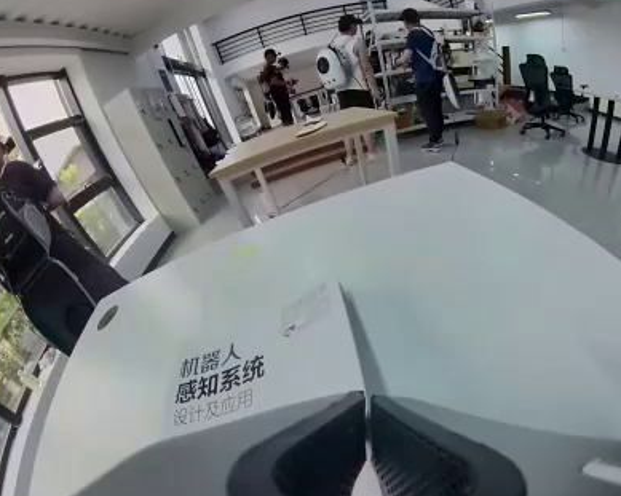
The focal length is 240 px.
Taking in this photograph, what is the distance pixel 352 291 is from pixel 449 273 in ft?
0.318

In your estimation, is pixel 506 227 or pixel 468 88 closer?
pixel 506 227

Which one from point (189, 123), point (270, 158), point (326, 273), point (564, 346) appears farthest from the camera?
point (189, 123)

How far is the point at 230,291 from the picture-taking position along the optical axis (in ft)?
0.993

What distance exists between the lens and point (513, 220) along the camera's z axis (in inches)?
8.92

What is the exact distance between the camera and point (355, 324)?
0.645 ft

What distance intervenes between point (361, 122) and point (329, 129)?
166 millimetres

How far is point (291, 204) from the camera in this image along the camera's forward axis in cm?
275.1

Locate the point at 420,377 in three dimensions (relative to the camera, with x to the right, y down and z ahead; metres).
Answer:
(0.073, 0.089, 0.138)

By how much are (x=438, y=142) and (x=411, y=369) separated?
11.173ft

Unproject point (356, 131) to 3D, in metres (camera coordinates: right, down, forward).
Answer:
(0.218, -0.605, 1.185)

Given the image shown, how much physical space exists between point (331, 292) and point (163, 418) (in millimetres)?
199

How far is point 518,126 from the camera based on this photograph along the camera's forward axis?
2.823m

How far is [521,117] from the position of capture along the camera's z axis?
9.239ft

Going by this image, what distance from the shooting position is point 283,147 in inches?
47.61

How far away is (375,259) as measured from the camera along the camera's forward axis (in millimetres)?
256

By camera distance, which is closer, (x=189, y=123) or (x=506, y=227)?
(x=506, y=227)

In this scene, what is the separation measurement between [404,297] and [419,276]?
0.096 feet

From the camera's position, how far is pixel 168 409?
185mm

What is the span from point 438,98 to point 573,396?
3257 mm

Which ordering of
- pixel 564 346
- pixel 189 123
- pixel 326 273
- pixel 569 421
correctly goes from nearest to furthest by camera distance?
pixel 569 421 < pixel 564 346 < pixel 326 273 < pixel 189 123

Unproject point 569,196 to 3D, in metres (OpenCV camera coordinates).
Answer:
(2.105, -0.526, 1.312)

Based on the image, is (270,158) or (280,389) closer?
(280,389)
